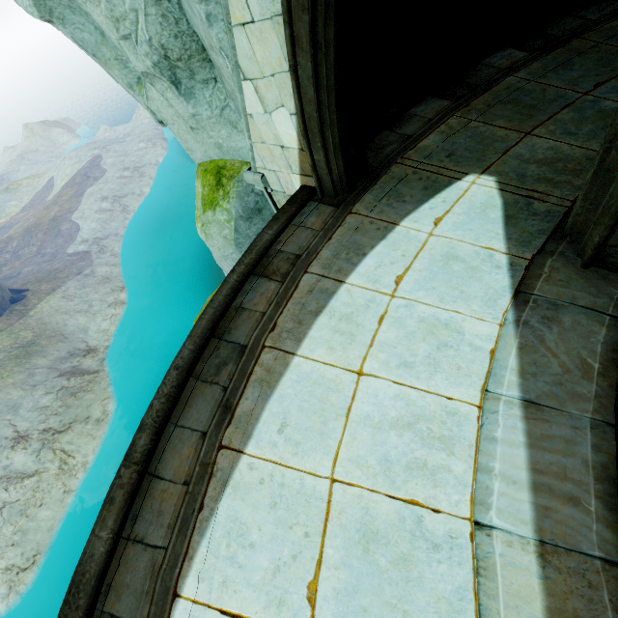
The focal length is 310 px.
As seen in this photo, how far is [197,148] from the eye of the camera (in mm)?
5855

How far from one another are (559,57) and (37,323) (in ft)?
118

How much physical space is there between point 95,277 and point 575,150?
3887 cm

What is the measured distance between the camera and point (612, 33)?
399cm

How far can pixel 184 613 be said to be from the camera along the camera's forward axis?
2.18 metres

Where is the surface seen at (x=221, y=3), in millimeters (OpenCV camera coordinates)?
(-804, -2811, 2842)

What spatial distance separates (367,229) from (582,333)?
2.18 m

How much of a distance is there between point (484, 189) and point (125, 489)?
459cm

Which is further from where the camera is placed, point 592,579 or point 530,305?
point 530,305

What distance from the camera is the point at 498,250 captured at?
9.42 ft

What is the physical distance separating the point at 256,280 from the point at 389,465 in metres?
2.44

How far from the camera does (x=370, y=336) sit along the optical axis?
9.33 ft

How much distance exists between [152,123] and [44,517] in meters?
60.2

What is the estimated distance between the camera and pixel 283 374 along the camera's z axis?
294 centimetres

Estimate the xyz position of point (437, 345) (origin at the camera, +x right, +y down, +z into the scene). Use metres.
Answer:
(1.08, 0.30, 2.59)

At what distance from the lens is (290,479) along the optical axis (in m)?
2.42

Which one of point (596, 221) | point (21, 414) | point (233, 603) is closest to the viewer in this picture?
point (233, 603)

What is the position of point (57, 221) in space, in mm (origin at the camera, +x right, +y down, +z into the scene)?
(-32028, -11127, 39344)

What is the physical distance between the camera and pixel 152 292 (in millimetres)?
31422

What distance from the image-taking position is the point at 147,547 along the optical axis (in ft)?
8.23

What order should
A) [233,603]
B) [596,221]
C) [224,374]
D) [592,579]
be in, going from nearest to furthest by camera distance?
[592,579]
[233,603]
[596,221]
[224,374]

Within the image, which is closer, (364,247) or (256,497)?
(256,497)
